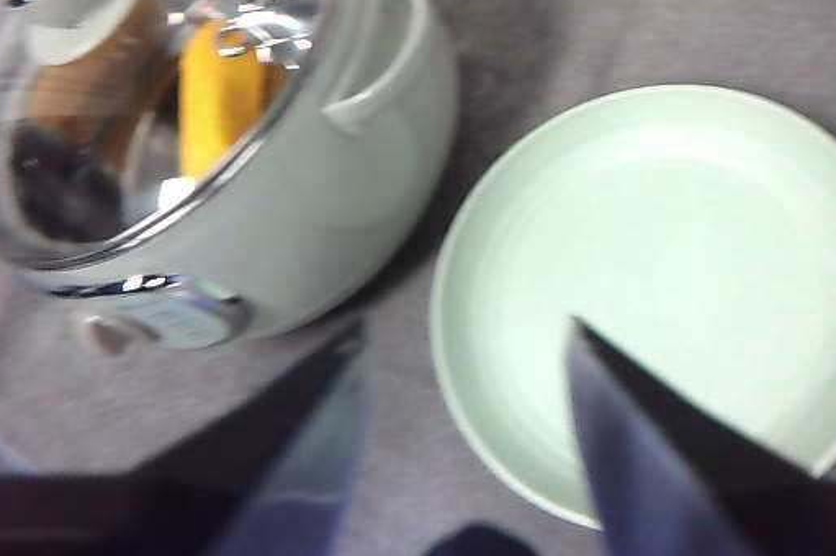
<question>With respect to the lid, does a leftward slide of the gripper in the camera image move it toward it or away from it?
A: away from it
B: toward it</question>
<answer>B</answer>
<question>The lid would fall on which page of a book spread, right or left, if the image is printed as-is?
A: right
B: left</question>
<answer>B</answer>
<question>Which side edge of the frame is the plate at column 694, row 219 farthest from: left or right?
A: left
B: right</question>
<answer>A</answer>
